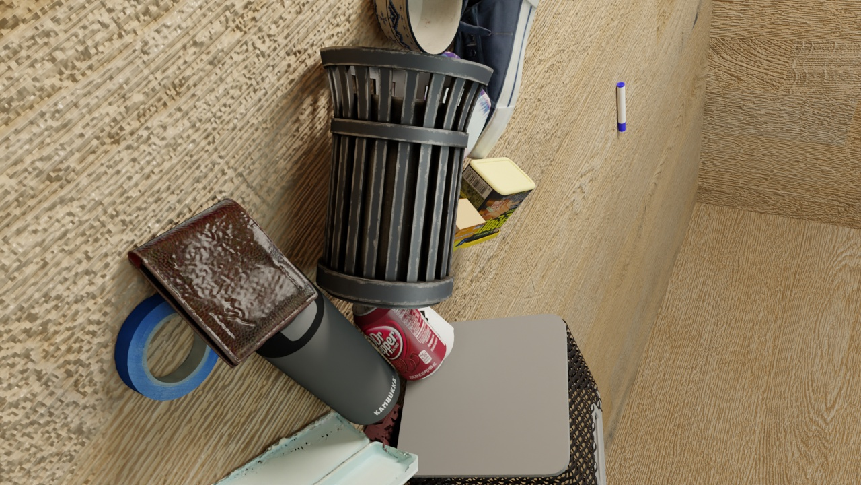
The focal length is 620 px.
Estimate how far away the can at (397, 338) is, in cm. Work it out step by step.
Edge pixels: (357, 326), (452, 327)
True span parallel to the image plane ≈ 10.8 cm
Apparent span = √((452 - 357)² + (327 - 326)²) = 95 px
Depth = focal length × true span / apparent span = 620 × 10.8 / 95 = 70.5 cm
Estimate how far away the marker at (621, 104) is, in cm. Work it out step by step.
Edge pixels: (620, 81), (621, 132)
True span parallel to the image plane ≈ 13.0 cm
Apparent span = √((621 - 620)² + (132 - 81)²) = 51 px
Depth = focal length × true span / apparent span = 620 × 13.0 / 51 = 158.0 cm
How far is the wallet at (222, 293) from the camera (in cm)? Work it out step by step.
Edge pixels: (178, 224), (277, 332)
True span parallel to the image plane ≈ 11.9 cm
Apparent span = √((277 - 178)² + (332 - 224)²) = 147 px
Depth = focal length × true span / apparent span = 620 × 11.9 / 147 = 50.2 cm
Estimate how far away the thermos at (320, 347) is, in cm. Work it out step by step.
Edge pixels: (290, 322), (390, 412)
True span parallel to the image plane ≈ 14.0 cm
Apparent span = √((390 - 290)² + (412 - 322)²) = 135 px
Depth = focal length × true span / apparent span = 620 × 14.0 / 135 = 64.3 cm
